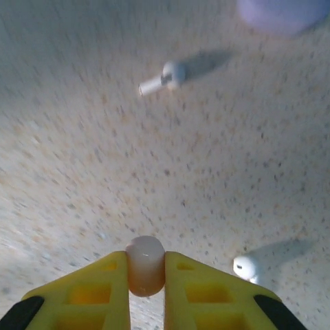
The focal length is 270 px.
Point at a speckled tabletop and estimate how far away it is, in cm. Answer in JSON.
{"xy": [46, 151], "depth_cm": 18.7}
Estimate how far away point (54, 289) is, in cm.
6.6
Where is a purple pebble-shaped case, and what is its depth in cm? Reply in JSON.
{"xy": [283, 12], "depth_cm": 17.1}
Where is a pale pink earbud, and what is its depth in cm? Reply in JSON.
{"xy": [244, 266], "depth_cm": 18.0}
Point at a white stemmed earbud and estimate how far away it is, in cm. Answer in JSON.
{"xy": [163, 76], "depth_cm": 18.3}
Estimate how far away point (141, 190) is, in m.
0.188
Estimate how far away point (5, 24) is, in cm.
19.1
